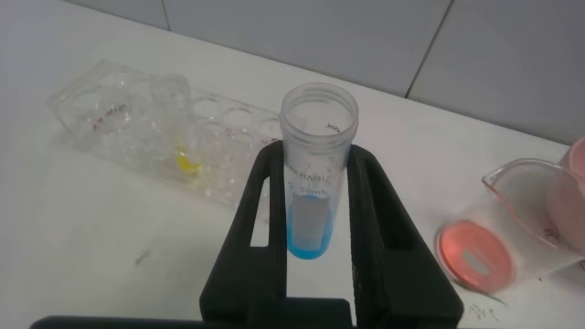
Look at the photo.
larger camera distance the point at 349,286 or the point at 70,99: point at 70,99
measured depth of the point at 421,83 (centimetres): 41
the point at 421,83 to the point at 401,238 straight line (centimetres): 38
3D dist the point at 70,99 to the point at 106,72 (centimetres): 7
